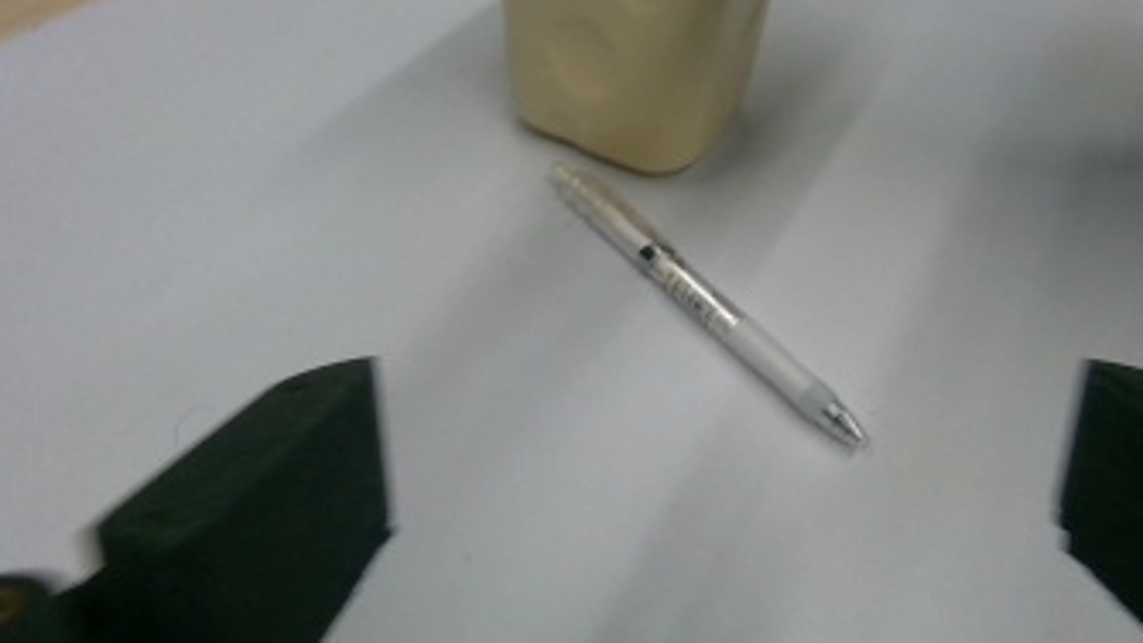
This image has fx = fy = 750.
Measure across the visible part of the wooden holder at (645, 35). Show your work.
Real size ≈ 9.1 cm
Edge pixels: (508, 53), (754, 53)
Size in pixels = 754 − 508 = 246 px
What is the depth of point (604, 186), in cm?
27.1
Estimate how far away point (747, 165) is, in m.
0.300
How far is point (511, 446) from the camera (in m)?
0.217
